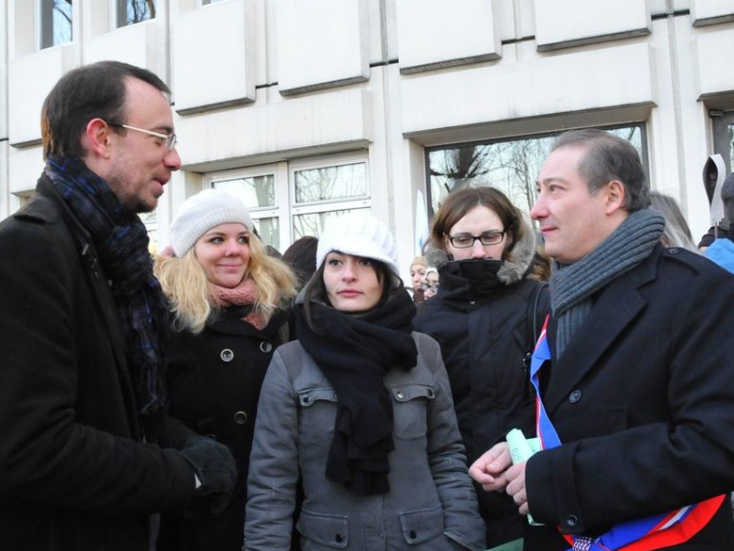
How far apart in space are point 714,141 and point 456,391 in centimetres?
574

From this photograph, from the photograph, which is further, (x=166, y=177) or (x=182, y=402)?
(x=182, y=402)

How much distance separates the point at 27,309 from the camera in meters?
1.65

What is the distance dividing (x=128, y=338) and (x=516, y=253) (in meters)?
1.71

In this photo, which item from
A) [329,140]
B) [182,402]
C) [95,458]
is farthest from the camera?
[329,140]

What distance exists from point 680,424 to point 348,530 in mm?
1120

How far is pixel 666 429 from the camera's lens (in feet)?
5.74

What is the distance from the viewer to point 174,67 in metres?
9.49

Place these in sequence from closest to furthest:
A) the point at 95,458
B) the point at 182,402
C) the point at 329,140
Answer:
the point at 95,458, the point at 182,402, the point at 329,140

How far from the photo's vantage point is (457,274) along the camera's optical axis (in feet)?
10.4

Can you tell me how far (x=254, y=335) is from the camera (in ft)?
9.42

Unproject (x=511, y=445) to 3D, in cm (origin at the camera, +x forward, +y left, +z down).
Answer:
(200, -36, 42)

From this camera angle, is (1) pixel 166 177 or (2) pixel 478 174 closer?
(1) pixel 166 177

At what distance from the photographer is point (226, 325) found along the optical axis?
2.85 metres

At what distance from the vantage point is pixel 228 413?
2740mm

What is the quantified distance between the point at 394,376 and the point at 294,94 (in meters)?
6.70

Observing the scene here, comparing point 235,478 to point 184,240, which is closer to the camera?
point 235,478

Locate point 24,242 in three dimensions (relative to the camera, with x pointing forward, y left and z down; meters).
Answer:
(1.70, 0.72, -0.07)

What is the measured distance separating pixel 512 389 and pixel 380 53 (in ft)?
20.4

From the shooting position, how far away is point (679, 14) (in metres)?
7.41

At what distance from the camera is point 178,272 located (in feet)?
9.59

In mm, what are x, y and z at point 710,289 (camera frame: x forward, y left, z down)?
(1791, -766, 31)

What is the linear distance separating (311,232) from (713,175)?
5581mm
